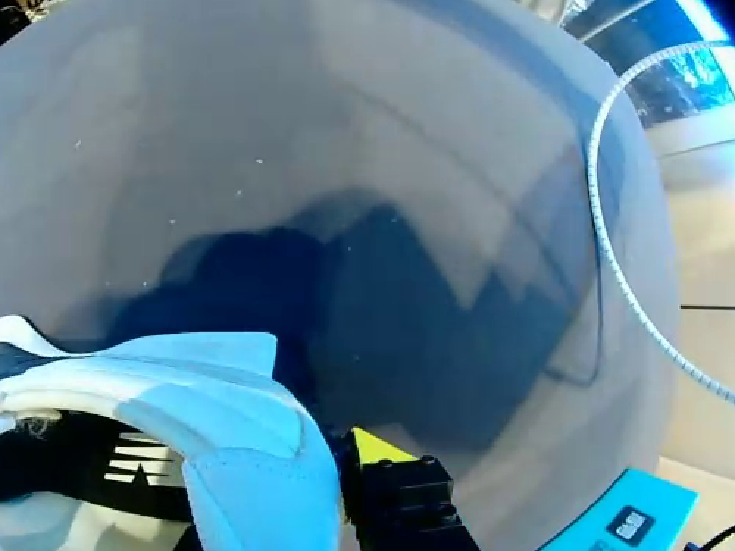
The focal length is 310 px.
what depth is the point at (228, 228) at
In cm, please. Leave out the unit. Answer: 13.6
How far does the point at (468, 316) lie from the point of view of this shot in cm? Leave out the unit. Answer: 17.1
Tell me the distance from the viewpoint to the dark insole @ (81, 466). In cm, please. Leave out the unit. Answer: 6.4
